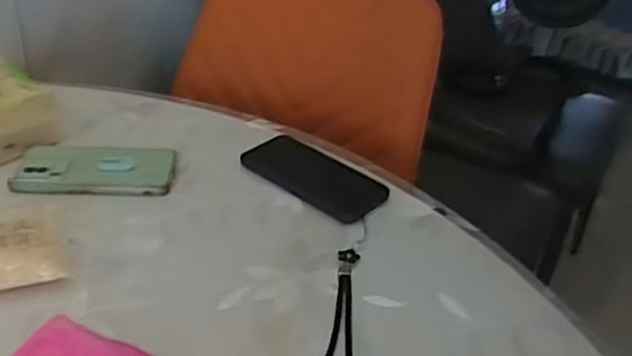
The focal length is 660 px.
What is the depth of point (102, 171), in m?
0.684
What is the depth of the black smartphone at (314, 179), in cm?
70.3
